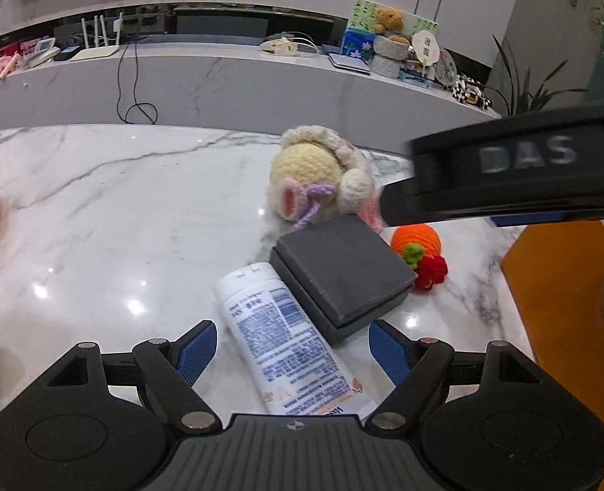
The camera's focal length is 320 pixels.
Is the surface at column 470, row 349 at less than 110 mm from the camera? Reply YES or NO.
NO.
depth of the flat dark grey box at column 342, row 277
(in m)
0.20 m.
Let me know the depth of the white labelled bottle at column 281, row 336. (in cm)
16 cm.
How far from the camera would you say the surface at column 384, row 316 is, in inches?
9 in.
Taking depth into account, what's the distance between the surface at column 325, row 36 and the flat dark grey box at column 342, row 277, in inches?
54 in.
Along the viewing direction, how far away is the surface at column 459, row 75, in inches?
49 in.
